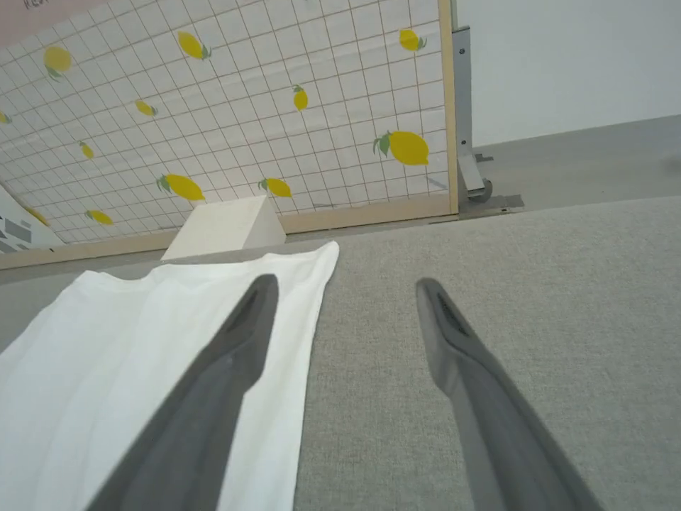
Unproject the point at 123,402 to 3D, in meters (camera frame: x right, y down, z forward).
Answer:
(-0.168, 0.115, 0.265)

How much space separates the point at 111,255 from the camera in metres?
1.181

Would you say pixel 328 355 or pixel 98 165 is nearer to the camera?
pixel 328 355

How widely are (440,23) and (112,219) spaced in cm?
103.0

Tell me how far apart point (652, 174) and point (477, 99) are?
438 mm

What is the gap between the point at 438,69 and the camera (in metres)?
0.656

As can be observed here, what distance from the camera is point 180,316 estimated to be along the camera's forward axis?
1.069 ft

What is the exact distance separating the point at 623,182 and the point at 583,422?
0.856m

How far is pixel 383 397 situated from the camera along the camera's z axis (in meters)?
0.222

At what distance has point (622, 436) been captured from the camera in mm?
177

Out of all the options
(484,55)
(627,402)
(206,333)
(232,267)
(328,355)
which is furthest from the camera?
(484,55)

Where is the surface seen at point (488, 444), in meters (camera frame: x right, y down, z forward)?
(0.029, 0.037, 0.068)

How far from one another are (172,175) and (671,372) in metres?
0.996

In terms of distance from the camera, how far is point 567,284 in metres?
0.254

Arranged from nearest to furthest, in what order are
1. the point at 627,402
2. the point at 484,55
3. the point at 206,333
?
1. the point at 627,402
2. the point at 206,333
3. the point at 484,55

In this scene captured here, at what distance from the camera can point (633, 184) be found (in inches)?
31.21

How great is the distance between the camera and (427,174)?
81.3 centimetres

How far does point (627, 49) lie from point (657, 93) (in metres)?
0.144

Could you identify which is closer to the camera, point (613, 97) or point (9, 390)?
point (9, 390)

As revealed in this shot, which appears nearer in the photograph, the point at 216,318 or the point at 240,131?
the point at 216,318

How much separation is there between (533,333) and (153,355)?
29.7 centimetres

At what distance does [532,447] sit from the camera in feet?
0.211

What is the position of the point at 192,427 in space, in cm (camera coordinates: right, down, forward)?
(-2.7, 3.2, 6.4)
